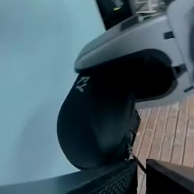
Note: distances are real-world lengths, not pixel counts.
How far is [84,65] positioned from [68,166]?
0.425 m

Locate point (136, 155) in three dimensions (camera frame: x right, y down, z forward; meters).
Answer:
(0.200, 0.319, 0.679)

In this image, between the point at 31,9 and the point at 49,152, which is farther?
the point at 49,152

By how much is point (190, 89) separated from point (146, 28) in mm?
83

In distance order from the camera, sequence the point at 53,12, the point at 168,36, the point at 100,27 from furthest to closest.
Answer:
the point at 100,27 → the point at 53,12 → the point at 168,36

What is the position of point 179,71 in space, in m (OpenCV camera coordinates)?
(0.083, -0.027, 0.120)

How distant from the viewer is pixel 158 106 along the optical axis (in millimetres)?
154

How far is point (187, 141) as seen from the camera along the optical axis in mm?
592

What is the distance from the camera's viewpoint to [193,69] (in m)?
0.105

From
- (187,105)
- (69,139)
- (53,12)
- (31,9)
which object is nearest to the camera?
(69,139)

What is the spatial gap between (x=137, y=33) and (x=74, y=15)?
40.7 cm

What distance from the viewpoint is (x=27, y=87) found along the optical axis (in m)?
0.347

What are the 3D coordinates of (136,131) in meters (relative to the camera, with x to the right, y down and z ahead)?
(0.221, 0.200, 0.749)

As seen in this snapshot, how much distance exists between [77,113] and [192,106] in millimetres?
823

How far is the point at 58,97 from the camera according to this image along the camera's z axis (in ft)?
1.377

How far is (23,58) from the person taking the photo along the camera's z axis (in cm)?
33.1

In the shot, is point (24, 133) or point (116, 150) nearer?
point (116, 150)

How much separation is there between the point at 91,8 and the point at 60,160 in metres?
0.554

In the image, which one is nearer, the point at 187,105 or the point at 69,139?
the point at 69,139

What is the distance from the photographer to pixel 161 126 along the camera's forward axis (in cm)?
71.3

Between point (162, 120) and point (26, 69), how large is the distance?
0.718 metres

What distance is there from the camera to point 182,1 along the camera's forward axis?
78mm

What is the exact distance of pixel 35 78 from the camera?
1.190 feet
